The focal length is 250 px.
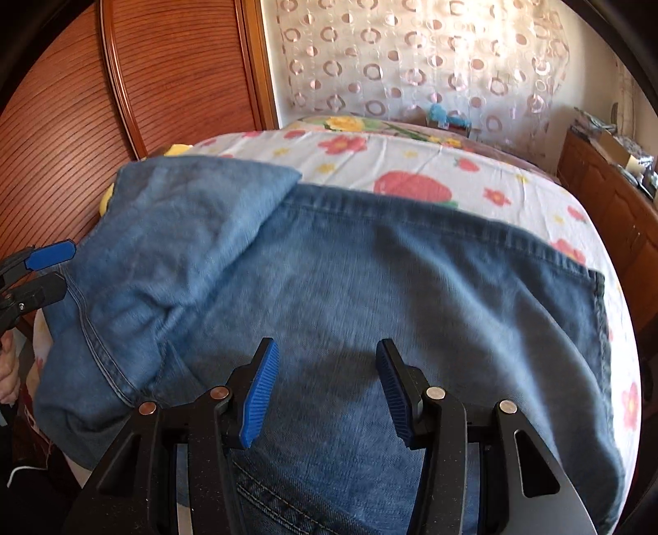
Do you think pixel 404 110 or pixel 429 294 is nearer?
pixel 429 294

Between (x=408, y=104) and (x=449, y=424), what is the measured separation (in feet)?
6.670

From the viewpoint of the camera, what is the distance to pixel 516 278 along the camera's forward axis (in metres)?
0.155

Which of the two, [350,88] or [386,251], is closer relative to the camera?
[386,251]

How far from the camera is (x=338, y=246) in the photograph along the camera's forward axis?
180 millimetres

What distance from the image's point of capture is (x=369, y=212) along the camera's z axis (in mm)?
194

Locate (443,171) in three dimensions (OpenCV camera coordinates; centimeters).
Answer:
(14.6, -13.9, 27.7)

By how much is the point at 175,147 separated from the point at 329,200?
0.615 meters

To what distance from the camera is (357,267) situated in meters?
0.168

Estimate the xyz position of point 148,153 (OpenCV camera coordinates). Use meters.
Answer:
(-0.585, -0.436, 0.642)

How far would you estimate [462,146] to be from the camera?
38.07 inches

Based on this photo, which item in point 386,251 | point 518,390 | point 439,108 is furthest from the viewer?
point 439,108

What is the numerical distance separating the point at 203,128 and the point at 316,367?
107.2 cm

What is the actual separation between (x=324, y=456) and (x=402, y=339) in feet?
0.238

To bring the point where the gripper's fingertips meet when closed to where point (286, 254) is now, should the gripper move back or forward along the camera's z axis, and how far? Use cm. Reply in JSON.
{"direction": "forward", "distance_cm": 4.6}

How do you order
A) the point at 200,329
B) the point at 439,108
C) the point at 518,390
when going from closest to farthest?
the point at 518,390, the point at 200,329, the point at 439,108

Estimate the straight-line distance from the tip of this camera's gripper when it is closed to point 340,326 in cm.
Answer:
1.9

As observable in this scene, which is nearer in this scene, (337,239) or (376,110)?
(337,239)

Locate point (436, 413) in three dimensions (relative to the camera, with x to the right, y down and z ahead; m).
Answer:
(0.035, 0.040, 0.069)

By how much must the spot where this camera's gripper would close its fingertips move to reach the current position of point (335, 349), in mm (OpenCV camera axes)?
(5, -3, 3)

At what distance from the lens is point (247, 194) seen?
177 mm

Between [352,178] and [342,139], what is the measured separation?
0.124m

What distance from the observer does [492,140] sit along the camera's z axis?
135.3cm

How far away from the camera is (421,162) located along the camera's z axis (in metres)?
0.292

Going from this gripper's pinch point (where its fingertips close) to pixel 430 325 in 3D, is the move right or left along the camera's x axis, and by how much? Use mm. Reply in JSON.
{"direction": "right", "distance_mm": 59}

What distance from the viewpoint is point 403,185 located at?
25.8cm

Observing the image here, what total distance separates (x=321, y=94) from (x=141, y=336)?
85.43 inches
